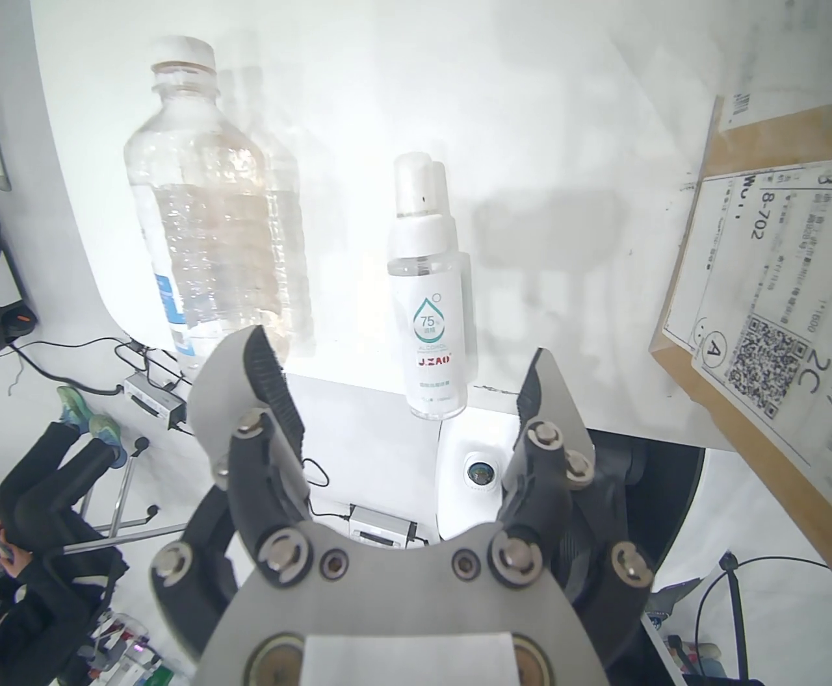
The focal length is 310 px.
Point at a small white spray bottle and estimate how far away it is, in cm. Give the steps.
Pixel: (429, 293)
Edges: (391, 287), (462, 284)
Apparent size = sqrt((462 - 391)^2 + (287 - 284)^2) = 71 px
True size ≈ 3.5 cm
Depth = focal length * true size / apparent size = 310 * 3.5 / 71 = 15.3 cm
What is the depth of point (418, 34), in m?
0.14
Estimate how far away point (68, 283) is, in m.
1.12
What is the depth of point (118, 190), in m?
0.22
